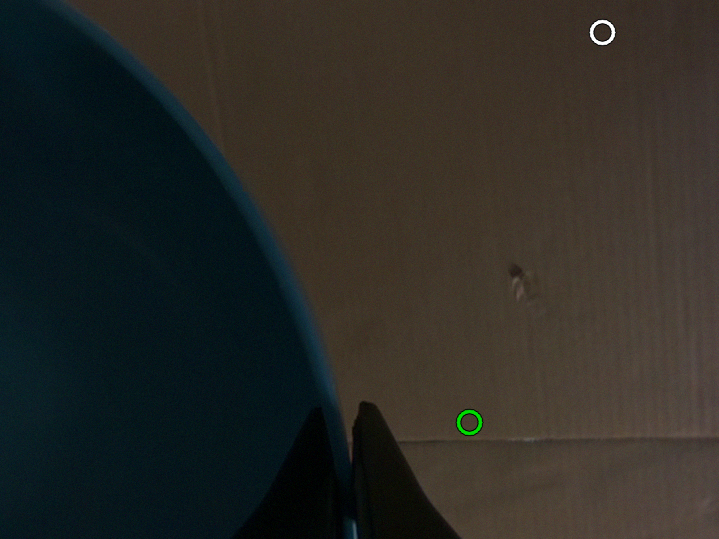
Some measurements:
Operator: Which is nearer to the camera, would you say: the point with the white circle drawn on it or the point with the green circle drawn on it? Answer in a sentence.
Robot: Looking at the point with the white circle drawn on it and the point with the green circle drawn on it, the camera sits closer to the point with the white circle drawn on it.
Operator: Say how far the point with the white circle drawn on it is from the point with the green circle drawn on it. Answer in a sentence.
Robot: Straight-line distance, the point with the white circle drawn on it to the point with the green circle drawn on it: 257 millimetres.
